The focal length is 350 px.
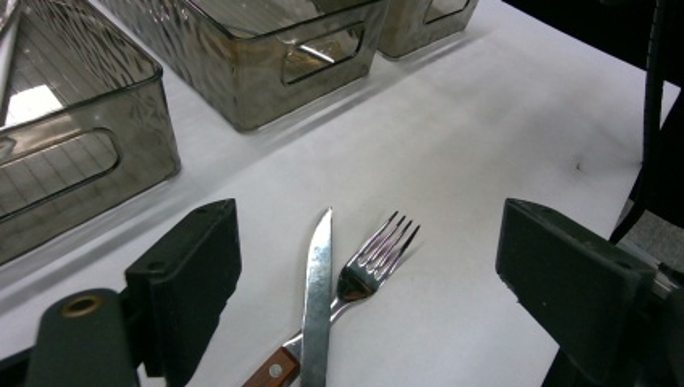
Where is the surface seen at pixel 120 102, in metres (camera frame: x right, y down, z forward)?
(-0.104, -0.043, 0.163)

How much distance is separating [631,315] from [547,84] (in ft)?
1.319

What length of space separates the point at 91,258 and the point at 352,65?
235 mm

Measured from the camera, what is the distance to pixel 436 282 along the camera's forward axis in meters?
0.217

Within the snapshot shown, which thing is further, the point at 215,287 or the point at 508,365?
the point at 508,365

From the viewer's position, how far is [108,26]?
0.626 feet

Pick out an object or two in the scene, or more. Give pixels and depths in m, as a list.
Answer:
- silver fork (375, 262): 0.217 m
- wood-handled knife (316, 297): 0.194 m

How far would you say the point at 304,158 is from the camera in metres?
0.258

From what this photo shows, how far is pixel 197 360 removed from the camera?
73 mm

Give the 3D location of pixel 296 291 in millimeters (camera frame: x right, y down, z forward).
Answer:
(-26, 55, 197)

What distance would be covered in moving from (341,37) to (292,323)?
0.678 ft

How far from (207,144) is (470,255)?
0.198 m

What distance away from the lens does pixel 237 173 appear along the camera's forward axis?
23.8cm

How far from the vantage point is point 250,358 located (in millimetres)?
172

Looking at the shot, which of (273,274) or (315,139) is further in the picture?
(315,139)

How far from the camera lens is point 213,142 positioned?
250 mm

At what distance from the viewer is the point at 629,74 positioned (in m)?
0.447

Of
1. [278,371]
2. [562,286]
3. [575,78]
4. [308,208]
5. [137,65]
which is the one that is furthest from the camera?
[575,78]
